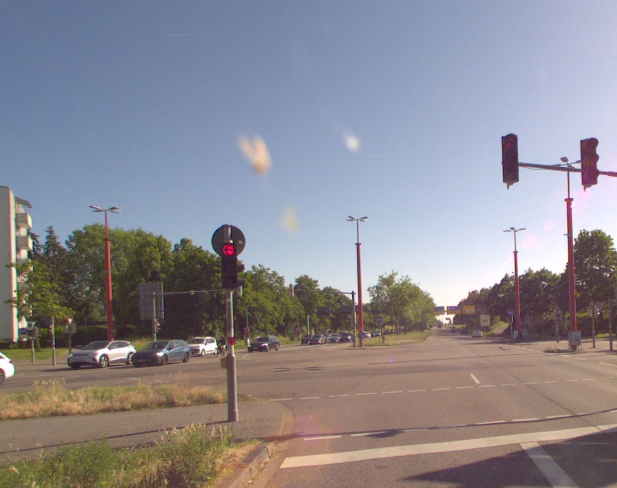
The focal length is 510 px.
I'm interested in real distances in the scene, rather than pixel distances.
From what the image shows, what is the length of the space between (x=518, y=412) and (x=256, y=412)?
16.6 feet

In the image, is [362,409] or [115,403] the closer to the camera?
[362,409]

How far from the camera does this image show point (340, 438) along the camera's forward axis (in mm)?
7155

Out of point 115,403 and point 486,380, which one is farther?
point 486,380

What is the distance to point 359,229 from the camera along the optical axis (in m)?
51.9

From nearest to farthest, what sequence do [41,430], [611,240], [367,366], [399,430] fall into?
[399,430]
[41,430]
[367,366]
[611,240]

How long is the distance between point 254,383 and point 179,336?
178ft

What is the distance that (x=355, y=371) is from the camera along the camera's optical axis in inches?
770

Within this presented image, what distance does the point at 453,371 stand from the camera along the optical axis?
56.9 feet

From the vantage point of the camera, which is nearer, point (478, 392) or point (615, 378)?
point (478, 392)

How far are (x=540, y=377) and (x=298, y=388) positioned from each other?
742cm

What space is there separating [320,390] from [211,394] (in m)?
2.80

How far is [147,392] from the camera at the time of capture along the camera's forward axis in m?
13.0

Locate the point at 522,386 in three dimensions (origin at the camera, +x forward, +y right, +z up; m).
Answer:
(12.28, 5.61, -3.64)

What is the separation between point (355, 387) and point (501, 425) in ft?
22.8

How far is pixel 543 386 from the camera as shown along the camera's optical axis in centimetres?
1211

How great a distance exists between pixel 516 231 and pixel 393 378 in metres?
44.7

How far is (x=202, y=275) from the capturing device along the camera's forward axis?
70034 mm

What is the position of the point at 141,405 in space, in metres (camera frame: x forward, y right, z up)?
(12.22, -3.60, -3.62)

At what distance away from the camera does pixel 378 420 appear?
8.44 m

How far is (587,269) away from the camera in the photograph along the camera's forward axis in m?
63.7

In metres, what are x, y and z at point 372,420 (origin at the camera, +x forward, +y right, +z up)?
(8.63, 1.10, -3.02)

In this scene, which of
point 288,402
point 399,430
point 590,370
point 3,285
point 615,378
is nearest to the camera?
point 399,430
